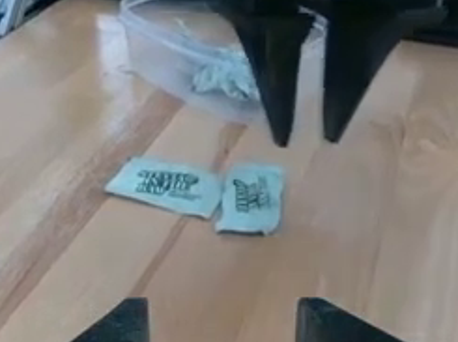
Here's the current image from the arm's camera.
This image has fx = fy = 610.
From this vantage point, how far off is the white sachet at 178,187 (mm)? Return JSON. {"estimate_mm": 330}
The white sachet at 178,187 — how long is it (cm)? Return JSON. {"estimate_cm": 6.0}
